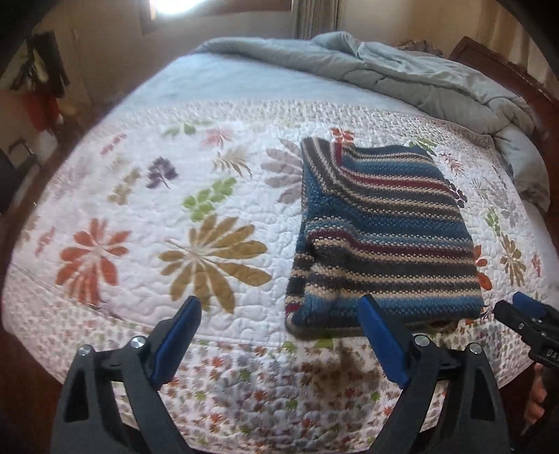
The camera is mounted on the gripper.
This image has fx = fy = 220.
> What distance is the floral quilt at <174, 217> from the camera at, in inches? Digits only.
11.6
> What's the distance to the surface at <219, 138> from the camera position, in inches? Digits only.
16.4
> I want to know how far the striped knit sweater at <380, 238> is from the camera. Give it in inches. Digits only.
8.4
